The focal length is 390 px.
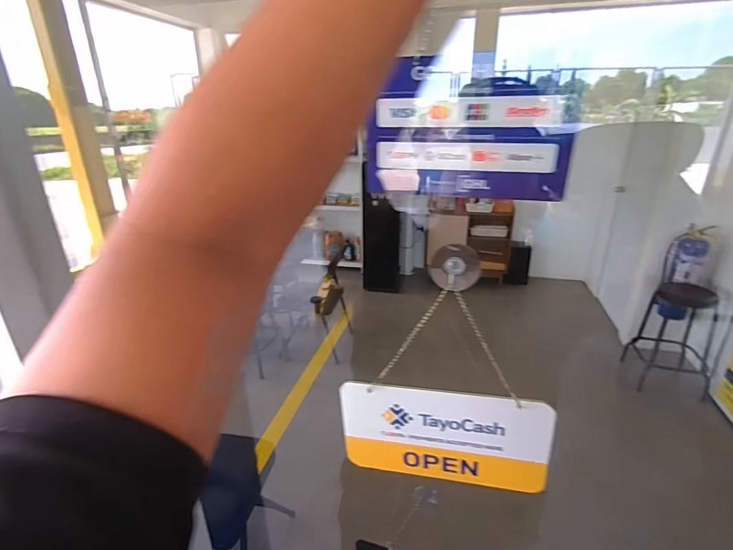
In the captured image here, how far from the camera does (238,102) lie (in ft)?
0.546

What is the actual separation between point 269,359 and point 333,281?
0.687 m

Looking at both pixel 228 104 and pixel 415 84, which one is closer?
pixel 228 104

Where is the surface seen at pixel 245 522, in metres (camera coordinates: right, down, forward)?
(-0.391, 0.799, 1.268)

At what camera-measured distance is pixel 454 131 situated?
11.45 inches

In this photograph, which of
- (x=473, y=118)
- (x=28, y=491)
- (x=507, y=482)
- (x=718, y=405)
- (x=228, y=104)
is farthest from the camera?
(x=718, y=405)

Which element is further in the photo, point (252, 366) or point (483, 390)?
point (252, 366)

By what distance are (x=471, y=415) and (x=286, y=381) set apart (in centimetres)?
241.1

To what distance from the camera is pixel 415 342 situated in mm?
365

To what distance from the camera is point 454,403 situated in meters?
0.381

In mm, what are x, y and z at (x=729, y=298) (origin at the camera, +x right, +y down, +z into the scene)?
(2020, 128, 2187)

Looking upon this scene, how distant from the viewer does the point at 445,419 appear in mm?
389

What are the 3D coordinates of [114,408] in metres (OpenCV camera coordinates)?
(-0.091, 0.048, 0.142)

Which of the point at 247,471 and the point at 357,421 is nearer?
the point at 357,421

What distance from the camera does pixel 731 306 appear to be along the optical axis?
2168 mm

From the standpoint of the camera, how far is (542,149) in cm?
27.9

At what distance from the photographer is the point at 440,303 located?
34.4 cm

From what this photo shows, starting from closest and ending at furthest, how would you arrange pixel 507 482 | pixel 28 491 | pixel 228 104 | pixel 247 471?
1. pixel 28 491
2. pixel 228 104
3. pixel 507 482
4. pixel 247 471

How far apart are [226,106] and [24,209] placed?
391 mm

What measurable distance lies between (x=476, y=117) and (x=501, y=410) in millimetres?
259

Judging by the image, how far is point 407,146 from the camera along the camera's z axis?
0.305m

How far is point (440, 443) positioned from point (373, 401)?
8.1 cm

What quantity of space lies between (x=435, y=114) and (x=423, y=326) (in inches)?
7.01
